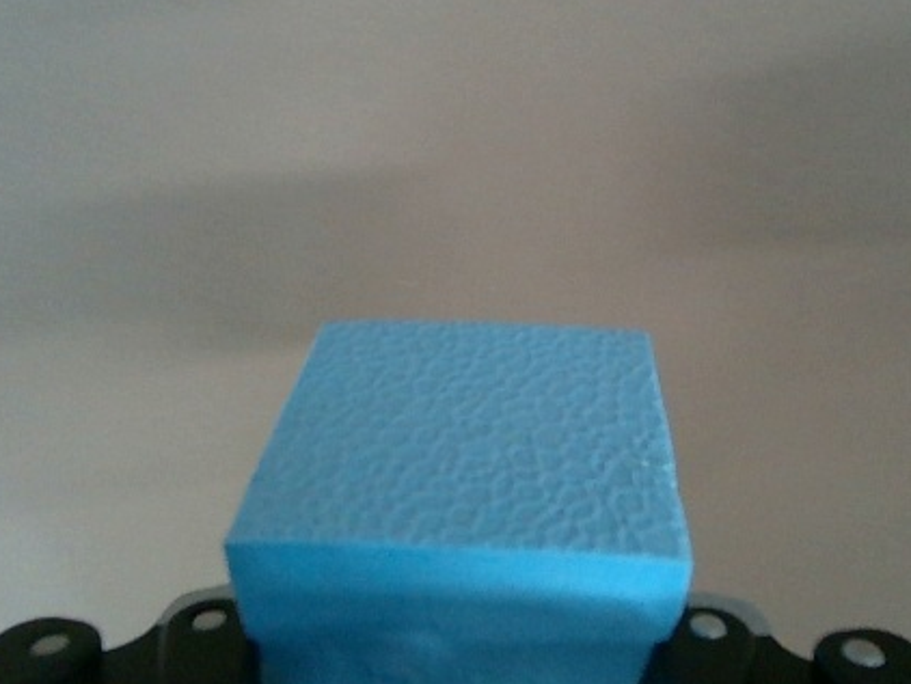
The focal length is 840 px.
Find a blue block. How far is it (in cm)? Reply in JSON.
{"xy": [458, 546], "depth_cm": 10.2}
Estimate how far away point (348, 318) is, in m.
0.31
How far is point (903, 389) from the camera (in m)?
0.34
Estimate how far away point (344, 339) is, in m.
0.14
